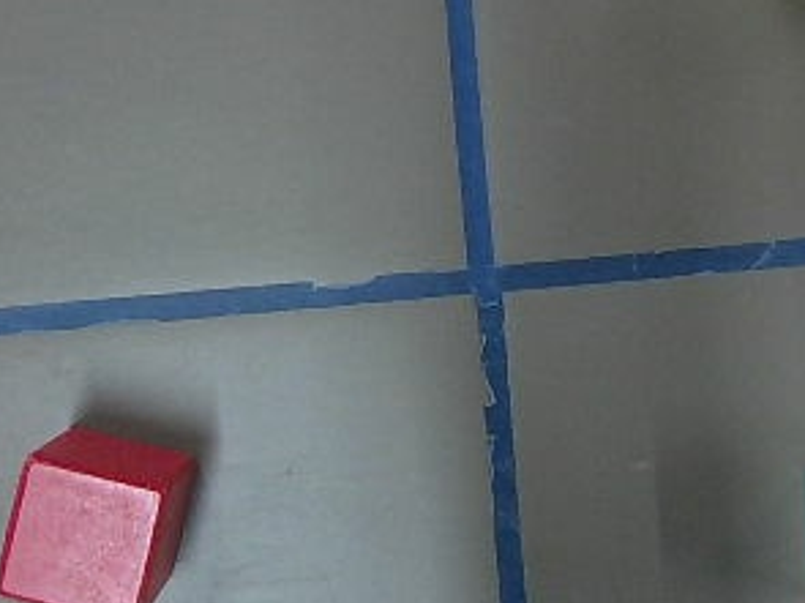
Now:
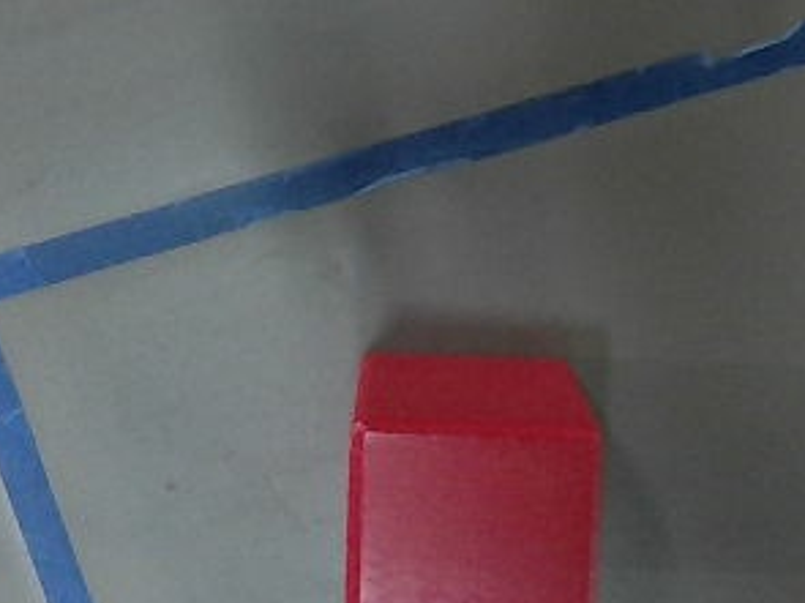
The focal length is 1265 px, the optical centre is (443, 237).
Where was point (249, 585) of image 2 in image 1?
out of view
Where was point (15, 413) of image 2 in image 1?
out of view
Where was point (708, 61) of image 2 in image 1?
[315, 288]
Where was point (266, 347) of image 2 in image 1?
[13, 410]
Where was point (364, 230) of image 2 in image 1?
[86, 351]
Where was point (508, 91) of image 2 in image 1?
[192, 283]
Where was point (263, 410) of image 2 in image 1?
[3, 449]
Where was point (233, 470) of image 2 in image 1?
out of view
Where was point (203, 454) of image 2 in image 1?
out of view
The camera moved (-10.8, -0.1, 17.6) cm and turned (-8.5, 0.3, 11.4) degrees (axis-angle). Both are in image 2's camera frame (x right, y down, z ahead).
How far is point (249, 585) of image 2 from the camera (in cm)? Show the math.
In image 1: out of view, so can't triangulate
Depth by eye ≈ 29.4 cm
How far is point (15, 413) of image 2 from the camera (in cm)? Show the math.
In image 1: out of view, so can't triangulate
Depth by eye ≈ 28.4 cm
